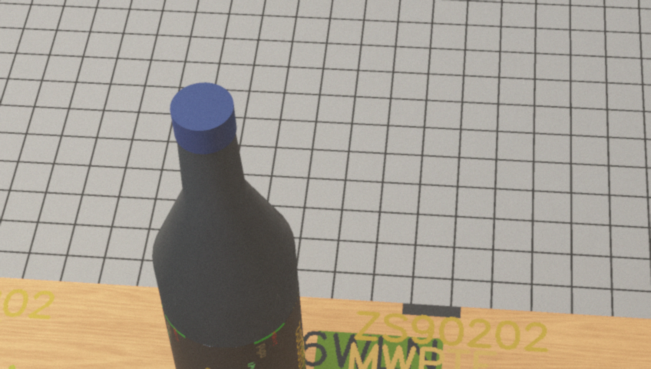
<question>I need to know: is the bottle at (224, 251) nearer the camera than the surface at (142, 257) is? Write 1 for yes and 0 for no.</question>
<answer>1</answer>
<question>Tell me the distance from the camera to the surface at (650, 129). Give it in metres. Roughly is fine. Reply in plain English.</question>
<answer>Close to 2.0 meters.</answer>
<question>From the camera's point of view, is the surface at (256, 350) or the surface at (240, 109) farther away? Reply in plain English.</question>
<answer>the surface at (240, 109)</answer>
